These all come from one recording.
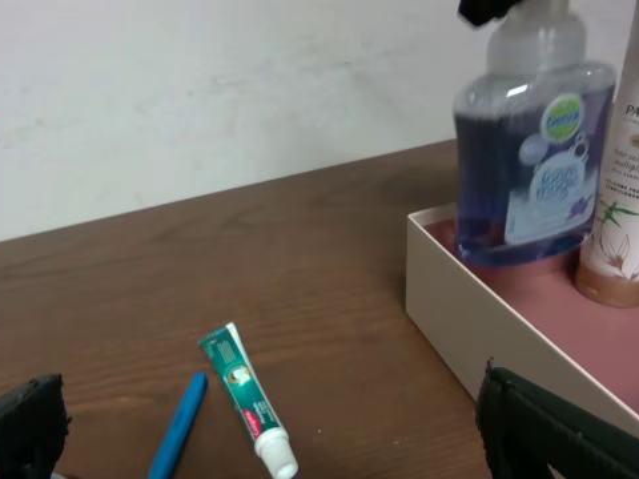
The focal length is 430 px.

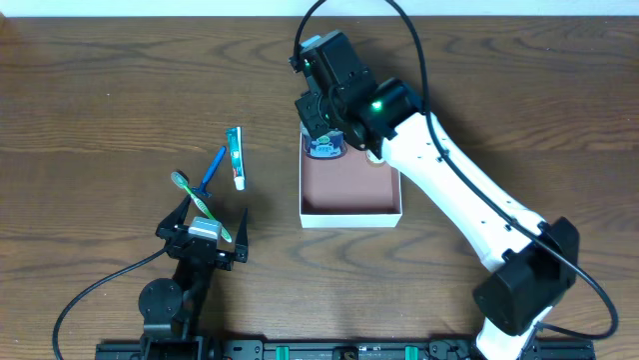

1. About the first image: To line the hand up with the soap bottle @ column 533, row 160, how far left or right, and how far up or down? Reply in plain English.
Aiming the tool tip at the soap bottle @ column 533, row 160 without moving forward requires 5.5 in right and 0.5 in up.
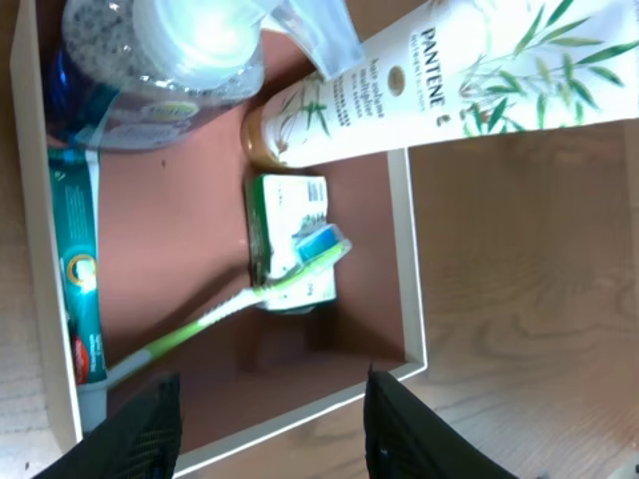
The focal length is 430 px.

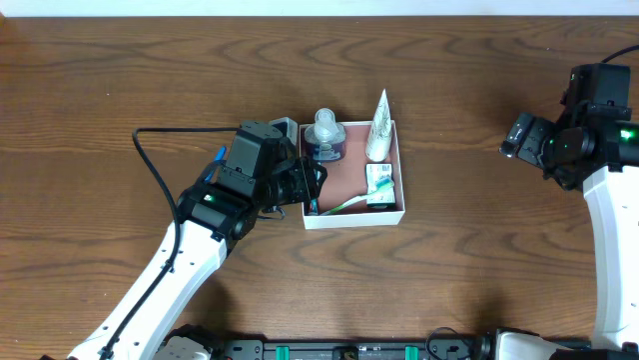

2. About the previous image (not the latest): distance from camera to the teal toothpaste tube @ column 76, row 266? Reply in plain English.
The distance from the camera to the teal toothpaste tube @ column 76, row 266 comes out to 8.2 in.
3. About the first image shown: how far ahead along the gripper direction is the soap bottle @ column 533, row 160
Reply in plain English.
The axial distance from the jaws to the soap bottle @ column 533, row 160 is 5.8 in.
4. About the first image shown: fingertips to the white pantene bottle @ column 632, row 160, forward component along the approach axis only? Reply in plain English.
Measured along the approach axis, the fingertips are short of the white pantene bottle @ column 632, row 160 by 7.8 in.
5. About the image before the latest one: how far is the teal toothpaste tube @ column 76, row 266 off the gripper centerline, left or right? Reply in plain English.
Centering the tool tip on the teal toothpaste tube @ column 76, row 266 calls for a sideways translation of 3.5 in left.
